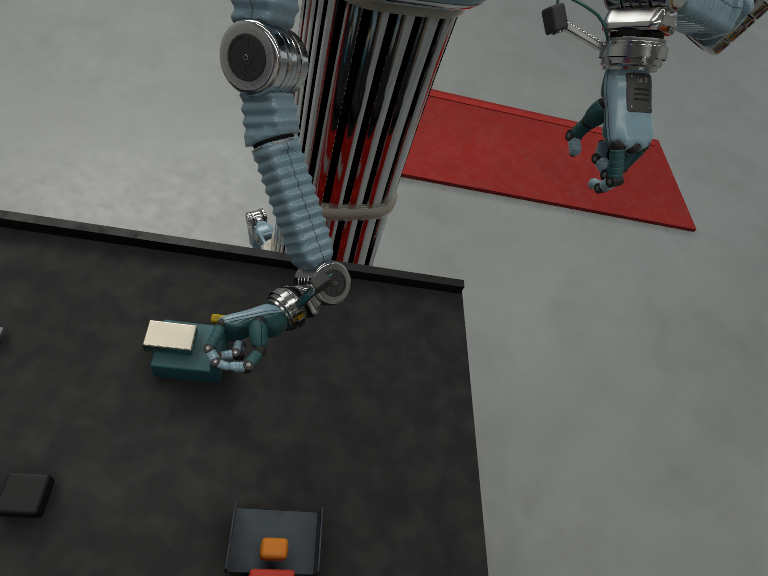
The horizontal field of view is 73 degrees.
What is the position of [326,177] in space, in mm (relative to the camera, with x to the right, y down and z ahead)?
(-122, -234, 1099)

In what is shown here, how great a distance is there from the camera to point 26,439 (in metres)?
0.712

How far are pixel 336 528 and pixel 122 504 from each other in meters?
0.292

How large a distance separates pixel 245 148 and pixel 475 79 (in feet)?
4.903

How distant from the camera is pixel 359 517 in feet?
2.499

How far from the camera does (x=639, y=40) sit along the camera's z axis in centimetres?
51.6

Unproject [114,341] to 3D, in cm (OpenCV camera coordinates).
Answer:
(-42.3, 8.4, 81.5)

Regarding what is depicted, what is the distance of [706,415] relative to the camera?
83.01 inches

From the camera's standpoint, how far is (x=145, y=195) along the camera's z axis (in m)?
2.025

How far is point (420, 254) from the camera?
220.4 centimetres

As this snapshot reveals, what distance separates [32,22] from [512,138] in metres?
2.377

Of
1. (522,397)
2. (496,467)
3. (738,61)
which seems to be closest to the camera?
(496,467)

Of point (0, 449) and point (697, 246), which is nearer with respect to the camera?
point (0, 449)

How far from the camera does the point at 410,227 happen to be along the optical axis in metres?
2.274

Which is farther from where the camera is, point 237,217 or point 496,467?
point 237,217

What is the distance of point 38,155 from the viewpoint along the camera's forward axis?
6.579ft

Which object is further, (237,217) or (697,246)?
(697,246)

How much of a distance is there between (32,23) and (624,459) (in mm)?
3148

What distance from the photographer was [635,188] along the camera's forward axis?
2798mm

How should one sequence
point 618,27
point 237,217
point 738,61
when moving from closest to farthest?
point 618,27 < point 237,217 < point 738,61

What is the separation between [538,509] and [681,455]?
0.675 metres

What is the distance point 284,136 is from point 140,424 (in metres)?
0.466

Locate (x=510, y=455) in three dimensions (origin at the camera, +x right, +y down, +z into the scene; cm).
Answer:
(44.0, 58.2, 180.5)
